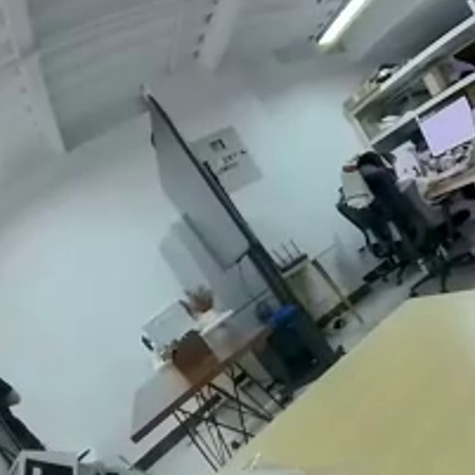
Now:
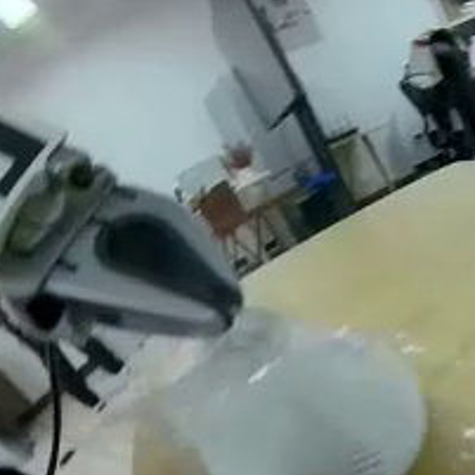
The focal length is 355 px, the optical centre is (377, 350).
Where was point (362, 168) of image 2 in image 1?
[317, 291]
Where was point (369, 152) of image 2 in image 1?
[321, 274]
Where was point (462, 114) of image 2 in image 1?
[398, 226]
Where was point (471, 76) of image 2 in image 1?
[400, 190]
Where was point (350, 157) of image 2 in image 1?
[304, 282]
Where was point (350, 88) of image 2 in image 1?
[293, 215]
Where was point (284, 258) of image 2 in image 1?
[276, 420]
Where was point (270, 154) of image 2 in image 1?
[229, 294]
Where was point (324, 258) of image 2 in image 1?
[312, 413]
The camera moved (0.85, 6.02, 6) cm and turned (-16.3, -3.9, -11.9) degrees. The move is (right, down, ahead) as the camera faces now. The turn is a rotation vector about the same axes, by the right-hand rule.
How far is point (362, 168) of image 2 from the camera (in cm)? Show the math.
Same point in image 1: (317, 291)
Lens distortion: too large to triangulate
Depth ≈ 292.6 cm
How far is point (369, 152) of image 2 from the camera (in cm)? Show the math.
Same point in image 1: (321, 274)
Lens distortion: too large to triangulate
Depth ≈ 281.9 cm
